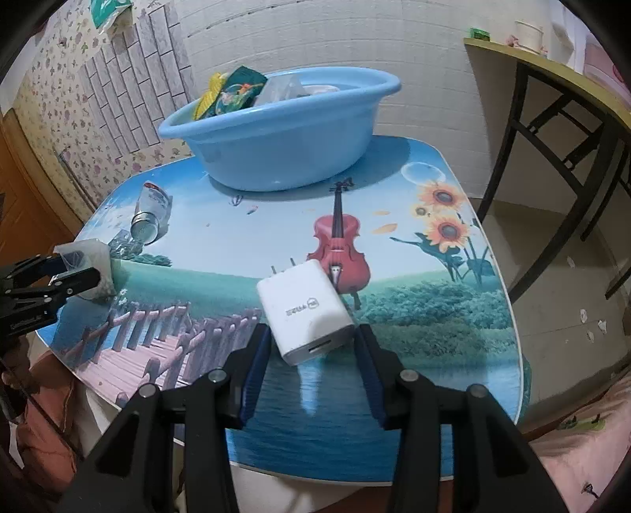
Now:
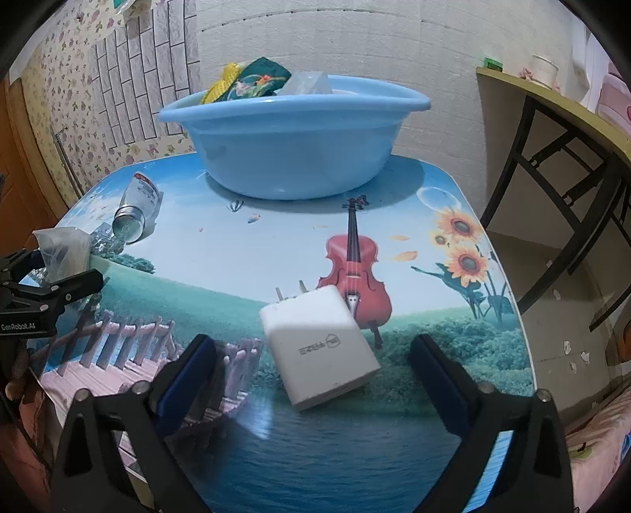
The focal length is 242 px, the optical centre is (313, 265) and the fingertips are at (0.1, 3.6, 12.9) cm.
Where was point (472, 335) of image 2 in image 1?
[449, 296]
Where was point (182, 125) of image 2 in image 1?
[180, 138]
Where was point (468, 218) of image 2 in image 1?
[451, 188]
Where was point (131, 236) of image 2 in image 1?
[148, 237]
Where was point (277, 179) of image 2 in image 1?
[270, 173]
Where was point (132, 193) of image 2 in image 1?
[144, 201]
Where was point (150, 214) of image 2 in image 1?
[163, 217]
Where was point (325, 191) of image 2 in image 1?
[314, 178]
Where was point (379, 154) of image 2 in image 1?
[358, 139]
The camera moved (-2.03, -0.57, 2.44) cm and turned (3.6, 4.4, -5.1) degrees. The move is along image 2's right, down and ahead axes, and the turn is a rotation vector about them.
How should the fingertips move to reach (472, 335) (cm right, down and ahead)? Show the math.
Same point in image 1: (449, 296)
Lens distortion: too large to triangulate
Depth ≈ 11.5 cm
Right of the camera ≈ 9.3 cm
Down from the camera ≈ 4.1 cm
Offset = (right, down, depth) - fingertips = (9.3, 4.1, 11.5) - (0.1, 3.6, 12.9) = (9.2, 0.5, -1.4) cm
Between the fingers? no
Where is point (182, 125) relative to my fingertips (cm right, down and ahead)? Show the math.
Same point in image 1: (180, 138)
Lens distortion: too large to triangulate
Depth ≈ 12.7 cm
Right of the camera ≈ -8.9 cm
Down from the camera ≈ -9.5 cm
Offset = (right, down, depth) - fingertips = (-8.9, -9.5, 12.7) - (0.1, 3.6, 12.9) = (-9.0, -13.1, -0.2) cm
Between the fingers? no
